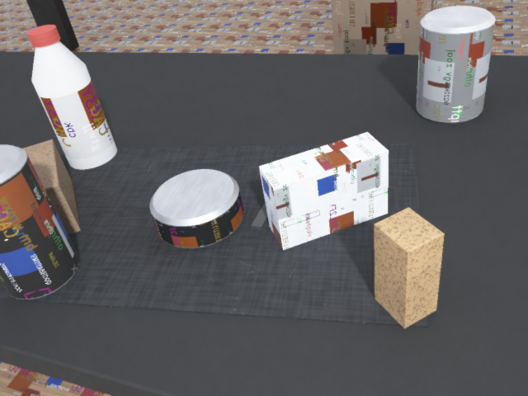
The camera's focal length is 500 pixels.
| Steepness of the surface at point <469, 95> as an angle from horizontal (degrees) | 90 |
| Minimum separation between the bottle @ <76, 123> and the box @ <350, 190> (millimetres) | 248 |
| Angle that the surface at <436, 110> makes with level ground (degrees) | 90 |
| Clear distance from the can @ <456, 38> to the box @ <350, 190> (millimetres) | 150 |
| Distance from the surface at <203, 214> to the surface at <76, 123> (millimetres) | 223 |
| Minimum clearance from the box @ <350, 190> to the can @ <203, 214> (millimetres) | 27 |
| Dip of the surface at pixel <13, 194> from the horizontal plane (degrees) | 90 |
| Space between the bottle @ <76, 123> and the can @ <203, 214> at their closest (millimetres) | 142 |
